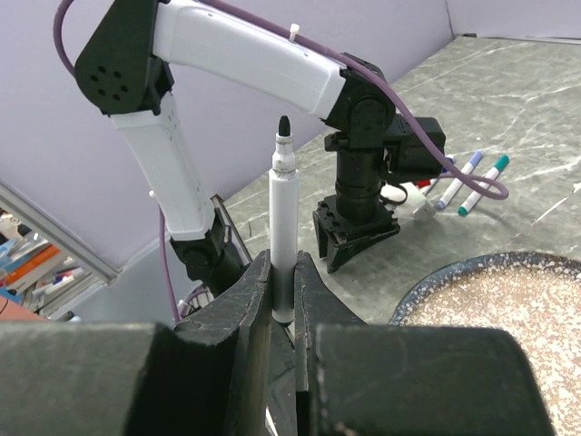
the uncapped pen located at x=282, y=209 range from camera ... 11.3 cm
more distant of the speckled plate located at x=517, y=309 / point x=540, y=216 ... Point x=540, y=216
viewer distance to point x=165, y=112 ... 38.7 cm
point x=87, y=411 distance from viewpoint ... 3.0 cm
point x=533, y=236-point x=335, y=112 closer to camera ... Point x=335, y=112
